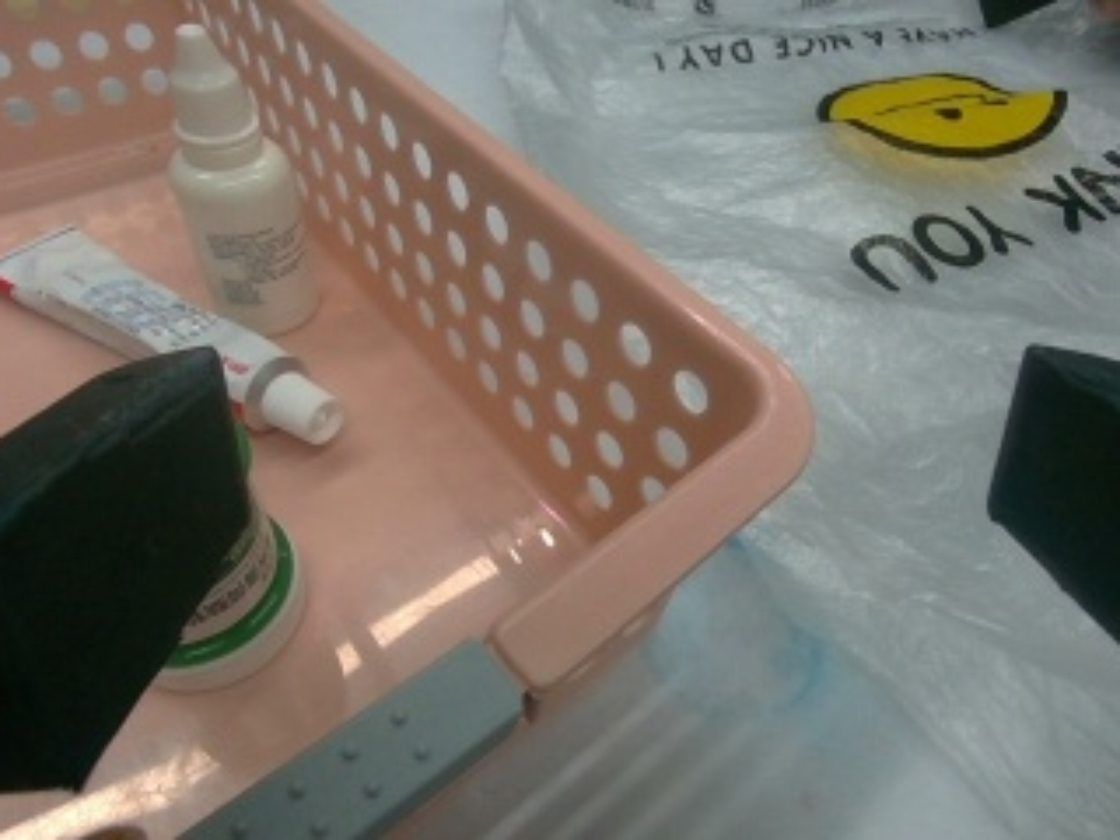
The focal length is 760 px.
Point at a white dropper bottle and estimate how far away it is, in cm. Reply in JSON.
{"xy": [229, 166], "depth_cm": 19.3}
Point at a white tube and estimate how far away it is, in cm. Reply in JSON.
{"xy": [64, 274], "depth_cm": 22.3}
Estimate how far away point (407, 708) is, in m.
0.084
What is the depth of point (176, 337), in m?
0.203
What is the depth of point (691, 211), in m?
0.291
